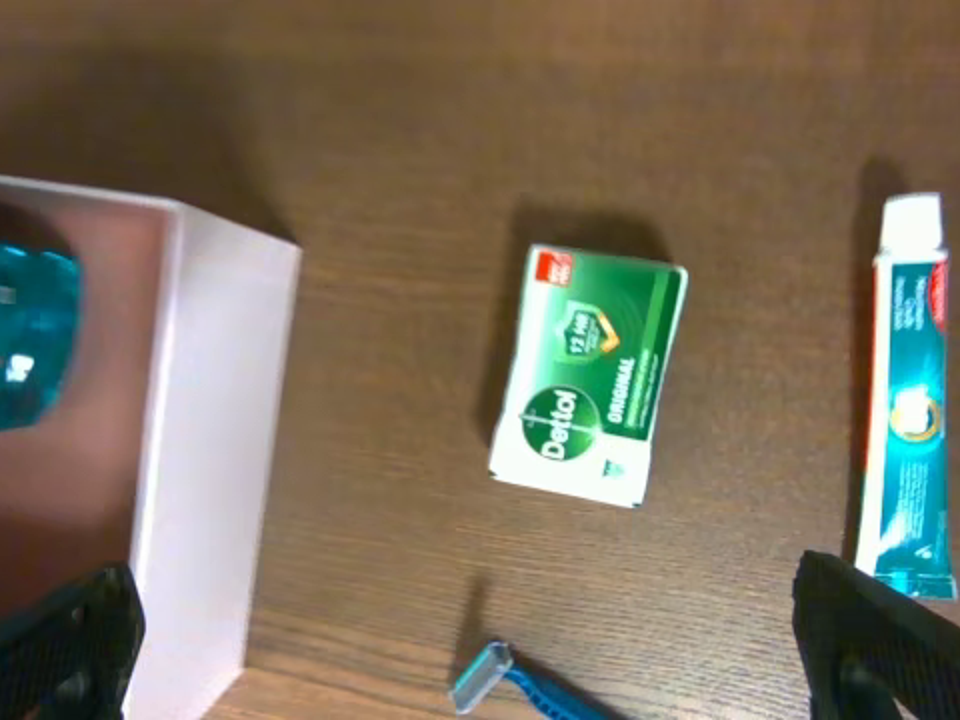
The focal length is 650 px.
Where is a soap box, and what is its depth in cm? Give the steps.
Pixel: (601, 309)
Opposite edges: (562, 492), (610, 256)
Size in the image = sqrt((610 - 562)^2 + (492 - 256)^2) = 241 px
Real size: about 8.7 cm
Depth = focal length * real size / size in the image = 650 * 8.7 / 241 = 23.5 cm
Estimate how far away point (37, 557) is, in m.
0.295
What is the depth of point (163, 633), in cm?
20.5
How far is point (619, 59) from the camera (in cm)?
25.6
